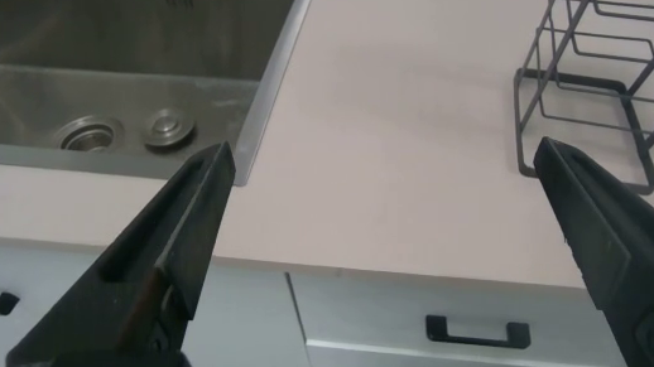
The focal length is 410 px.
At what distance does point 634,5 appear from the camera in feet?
1.902

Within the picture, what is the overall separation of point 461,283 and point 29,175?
0.400m

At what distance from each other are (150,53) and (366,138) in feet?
1.670

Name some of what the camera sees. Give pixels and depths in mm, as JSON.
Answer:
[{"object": "sink", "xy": [119, 54], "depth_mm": 751}, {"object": "rack", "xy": [621, 80], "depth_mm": 472}, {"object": "drawer handle", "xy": [477, 332], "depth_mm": 438}]

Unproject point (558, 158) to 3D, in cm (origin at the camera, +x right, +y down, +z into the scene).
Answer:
(6.7, -0.7, 11.4)

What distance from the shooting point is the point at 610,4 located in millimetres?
570

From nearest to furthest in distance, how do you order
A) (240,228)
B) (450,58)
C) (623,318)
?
(623,318), (240,228), (450,58)

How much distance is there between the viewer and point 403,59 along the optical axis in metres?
0.498

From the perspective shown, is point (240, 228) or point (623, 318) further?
point (240, 228)

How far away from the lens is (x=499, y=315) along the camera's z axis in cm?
40.7

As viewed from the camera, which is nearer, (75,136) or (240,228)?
(240,228)

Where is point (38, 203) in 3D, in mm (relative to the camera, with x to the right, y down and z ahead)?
(-254, 18, 381)

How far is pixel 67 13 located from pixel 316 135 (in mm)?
563

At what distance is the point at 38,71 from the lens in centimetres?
79.2

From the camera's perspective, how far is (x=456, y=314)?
1.363 feet

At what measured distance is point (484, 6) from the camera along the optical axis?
0.572 metres

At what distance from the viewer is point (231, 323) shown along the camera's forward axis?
1.673ft

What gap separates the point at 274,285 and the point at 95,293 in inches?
12.69
